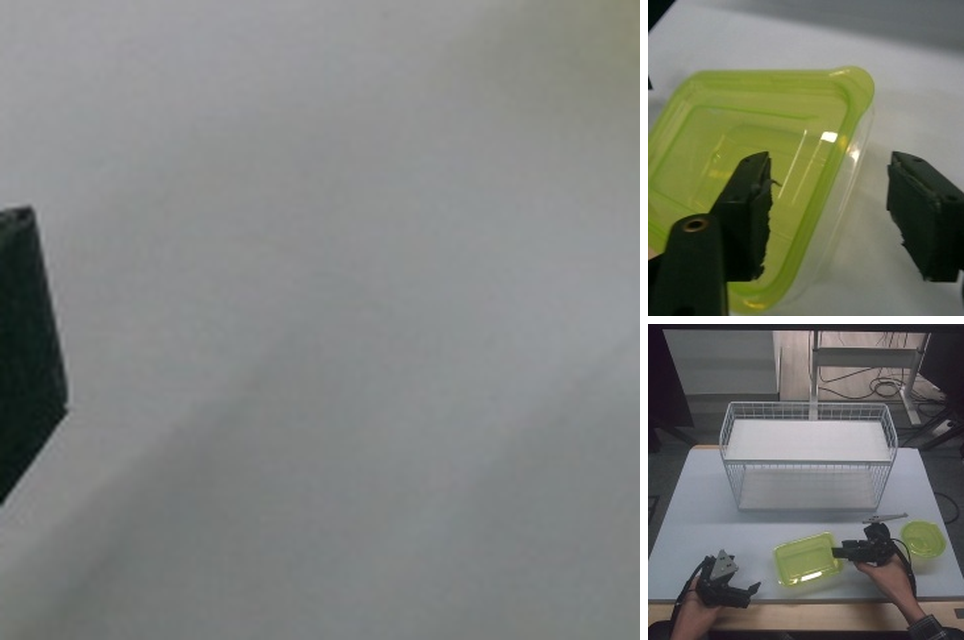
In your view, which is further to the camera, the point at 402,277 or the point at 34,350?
the point at 402,277

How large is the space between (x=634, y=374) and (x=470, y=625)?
0.042 metres

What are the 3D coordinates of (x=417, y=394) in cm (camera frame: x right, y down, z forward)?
(1.4, 1.0, 12.4)

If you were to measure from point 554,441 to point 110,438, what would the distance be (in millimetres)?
62

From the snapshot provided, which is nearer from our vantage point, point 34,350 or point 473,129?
point 34,350

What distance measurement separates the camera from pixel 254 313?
13.2cm

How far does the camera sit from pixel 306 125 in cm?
14.6

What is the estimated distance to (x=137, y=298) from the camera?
0.135m

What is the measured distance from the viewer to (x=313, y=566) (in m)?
0.116

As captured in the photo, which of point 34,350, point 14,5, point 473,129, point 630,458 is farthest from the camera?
point 14,5

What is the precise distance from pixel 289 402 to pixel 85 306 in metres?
0.035

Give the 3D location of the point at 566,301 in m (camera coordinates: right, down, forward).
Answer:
(0.037, -0.003, 0.128)

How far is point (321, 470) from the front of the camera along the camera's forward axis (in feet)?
0.396

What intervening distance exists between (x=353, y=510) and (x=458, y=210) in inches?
1.96

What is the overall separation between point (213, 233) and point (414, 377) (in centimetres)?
4.0

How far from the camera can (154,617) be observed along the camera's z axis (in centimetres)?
11.5

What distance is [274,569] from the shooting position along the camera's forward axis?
0.380 feet

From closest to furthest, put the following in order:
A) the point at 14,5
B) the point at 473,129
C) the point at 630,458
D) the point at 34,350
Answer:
the point at 34,350, the point at 630,458, the point at 473,129, the point at 14,5

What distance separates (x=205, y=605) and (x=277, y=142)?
0.240 feet

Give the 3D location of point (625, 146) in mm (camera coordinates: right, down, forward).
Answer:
(51, -29, 139)

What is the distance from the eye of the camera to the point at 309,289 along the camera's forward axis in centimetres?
13.3

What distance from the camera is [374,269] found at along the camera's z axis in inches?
5.24
